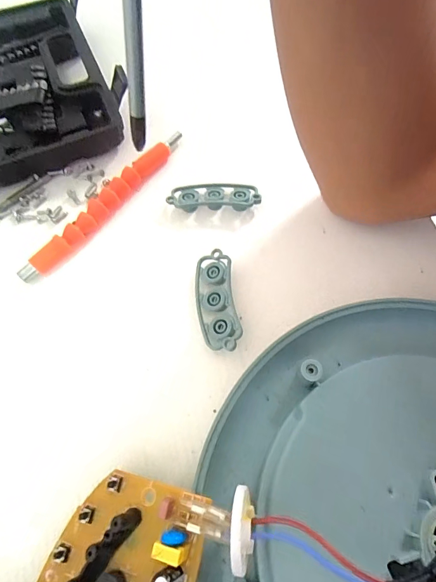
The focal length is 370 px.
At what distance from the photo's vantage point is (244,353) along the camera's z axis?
0.243 m

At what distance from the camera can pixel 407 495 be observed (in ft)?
0.610

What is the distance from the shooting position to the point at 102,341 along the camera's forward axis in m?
0.270

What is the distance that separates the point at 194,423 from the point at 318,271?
134 millimetres

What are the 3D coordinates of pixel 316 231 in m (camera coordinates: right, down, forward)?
(0.076, -0.046, 0.276)

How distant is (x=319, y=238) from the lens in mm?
275

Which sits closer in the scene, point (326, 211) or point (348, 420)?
point (348, 420)

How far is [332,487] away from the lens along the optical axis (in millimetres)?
191

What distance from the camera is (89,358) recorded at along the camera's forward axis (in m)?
0.267

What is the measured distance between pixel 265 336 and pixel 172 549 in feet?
0.408

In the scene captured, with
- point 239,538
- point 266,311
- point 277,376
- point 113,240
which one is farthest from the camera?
point 113,240

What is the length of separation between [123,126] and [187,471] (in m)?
0.264

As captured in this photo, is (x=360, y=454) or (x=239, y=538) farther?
(x=360, y=454)

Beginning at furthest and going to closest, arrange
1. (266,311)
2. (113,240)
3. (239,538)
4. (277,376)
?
(113,240), (266,311), (277,376), (239,538)

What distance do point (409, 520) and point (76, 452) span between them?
0.187 meters

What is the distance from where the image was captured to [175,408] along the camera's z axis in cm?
23.7

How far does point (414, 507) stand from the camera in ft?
0.599

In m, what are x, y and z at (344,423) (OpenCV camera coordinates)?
(0.070, 0.072, 0.203)

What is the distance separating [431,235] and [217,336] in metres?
0.174

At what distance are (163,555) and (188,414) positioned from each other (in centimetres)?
7.5

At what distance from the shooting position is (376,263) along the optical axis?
0.874 feet

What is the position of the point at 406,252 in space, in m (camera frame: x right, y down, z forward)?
(0.139, -0.029, 0.265)
